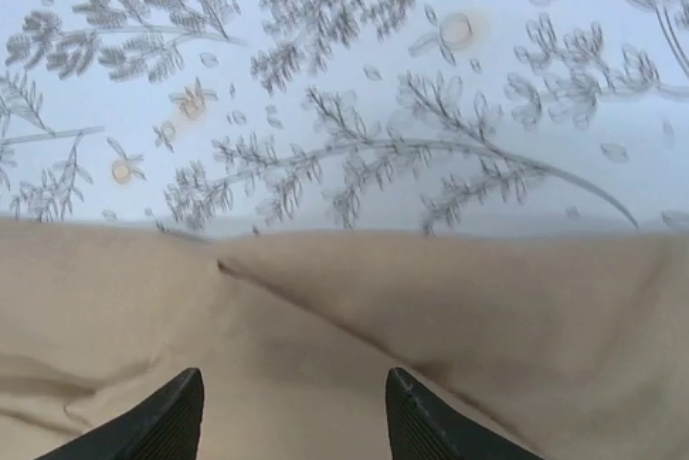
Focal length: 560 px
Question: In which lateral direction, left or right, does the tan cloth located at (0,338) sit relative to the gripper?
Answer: Hmm, left.

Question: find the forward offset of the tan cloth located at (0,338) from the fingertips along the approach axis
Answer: 79mm along the approach axis.

